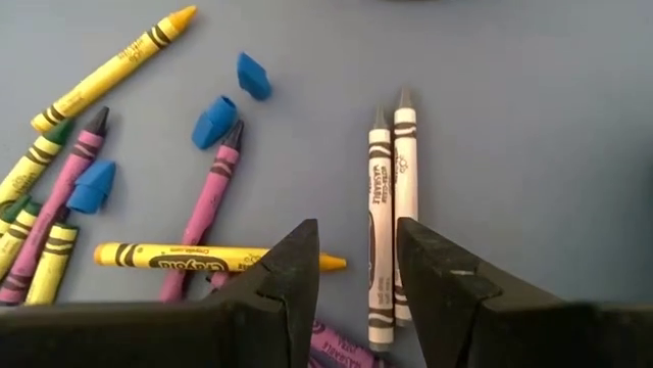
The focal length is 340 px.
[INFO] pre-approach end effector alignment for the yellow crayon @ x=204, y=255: 57 mm left; 15 mm down
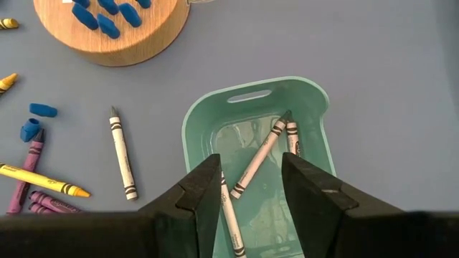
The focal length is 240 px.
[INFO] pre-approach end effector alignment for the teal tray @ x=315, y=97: 53 mm right; 16 mm up
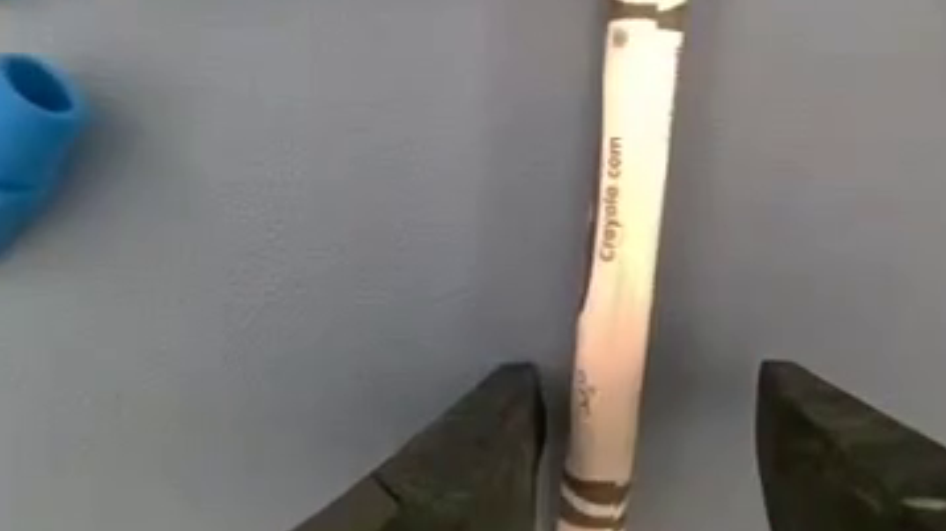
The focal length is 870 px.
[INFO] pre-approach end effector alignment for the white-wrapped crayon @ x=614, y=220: 4 mm left; 26 mm up
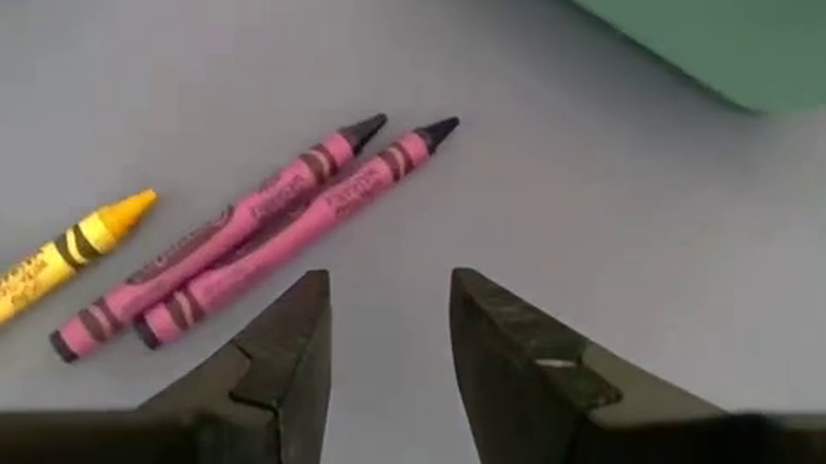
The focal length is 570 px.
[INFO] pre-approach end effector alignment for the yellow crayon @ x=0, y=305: 85 mm left; 9 mm down
